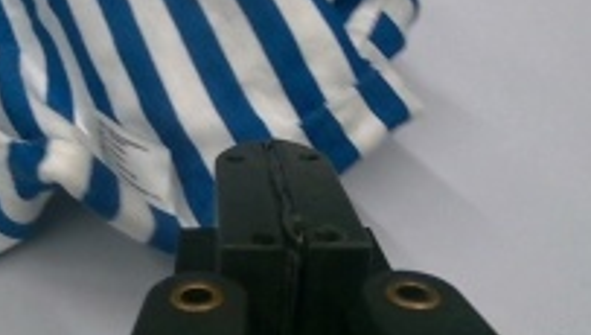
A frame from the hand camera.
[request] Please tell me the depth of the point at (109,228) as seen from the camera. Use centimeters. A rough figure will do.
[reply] roughly 18 cm
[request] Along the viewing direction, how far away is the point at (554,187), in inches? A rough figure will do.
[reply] roughly 8 in
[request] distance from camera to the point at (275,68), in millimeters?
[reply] roughly 166 mm
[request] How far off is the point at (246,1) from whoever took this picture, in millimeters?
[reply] roughly 168 mm
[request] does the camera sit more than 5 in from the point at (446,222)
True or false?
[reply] true
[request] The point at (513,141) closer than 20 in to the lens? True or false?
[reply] true
